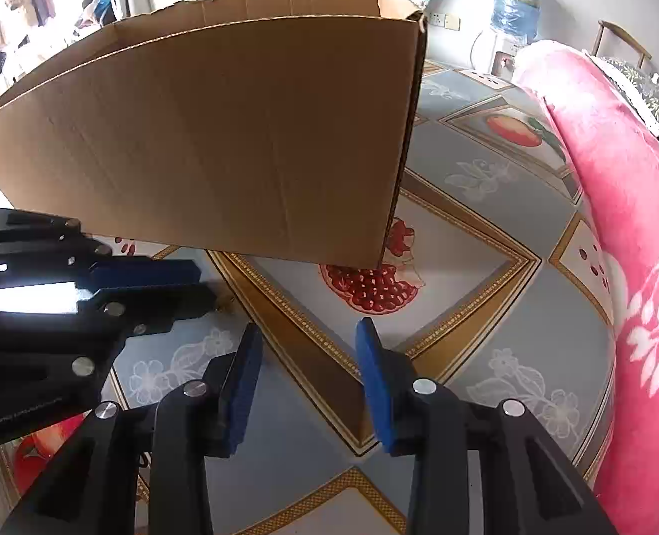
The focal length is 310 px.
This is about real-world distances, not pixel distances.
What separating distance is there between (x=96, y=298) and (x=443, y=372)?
136mm

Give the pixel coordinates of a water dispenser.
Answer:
(516,5)

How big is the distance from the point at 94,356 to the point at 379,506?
11.1cm

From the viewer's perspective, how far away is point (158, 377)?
115 mm

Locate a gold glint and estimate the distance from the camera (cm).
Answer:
(226, 304), 13.5 cm

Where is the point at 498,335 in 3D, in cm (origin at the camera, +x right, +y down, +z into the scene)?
(7.6, 3.1, 12.1)

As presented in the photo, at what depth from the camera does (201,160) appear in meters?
0.10

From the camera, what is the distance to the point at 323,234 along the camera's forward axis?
0.13m

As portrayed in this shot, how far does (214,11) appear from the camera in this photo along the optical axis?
0.647ft

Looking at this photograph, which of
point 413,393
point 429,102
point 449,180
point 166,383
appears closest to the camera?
point 413,393

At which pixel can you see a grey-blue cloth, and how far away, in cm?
(485, 235), 15.3 cm

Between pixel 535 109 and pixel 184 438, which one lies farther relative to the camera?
pixel 535 109

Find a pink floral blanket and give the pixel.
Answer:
(651, 276)

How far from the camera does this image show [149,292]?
102mm

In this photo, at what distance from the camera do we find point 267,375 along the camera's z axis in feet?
0.39

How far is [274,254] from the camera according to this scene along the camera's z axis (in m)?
0.14

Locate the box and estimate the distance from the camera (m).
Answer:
[220,140], 0.090 m

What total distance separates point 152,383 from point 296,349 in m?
0.07

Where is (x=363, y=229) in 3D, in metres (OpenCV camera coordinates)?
(0.014, -0.015, 0.119)

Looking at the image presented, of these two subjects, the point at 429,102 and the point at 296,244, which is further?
the point at 429,102

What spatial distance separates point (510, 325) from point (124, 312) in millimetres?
159

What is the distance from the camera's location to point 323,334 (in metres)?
0.13
